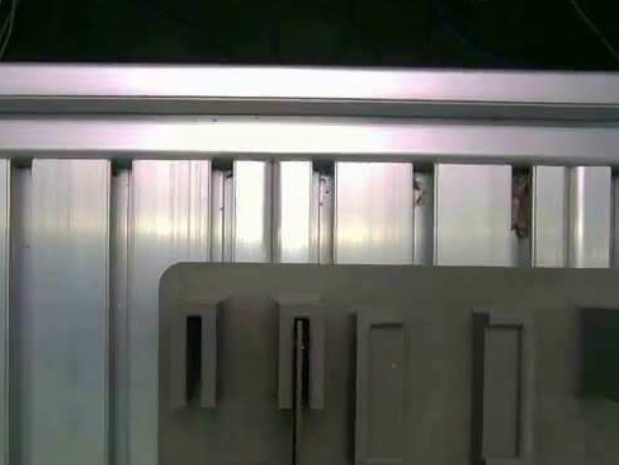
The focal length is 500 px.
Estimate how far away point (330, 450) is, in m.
0.190
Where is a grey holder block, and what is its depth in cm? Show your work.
Pixel: (504, 367)
Edges: (474, 392), (534, 393)
Apparent span = √((534 − 474)² + (393 − 392)²) = 60 px
Real span ≈ 2.1 cm
Depth = focal length × real span / apparent span = 500 × 2.1 / 60 = 17.5 cm
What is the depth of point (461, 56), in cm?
101.8
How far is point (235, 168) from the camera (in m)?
0.199
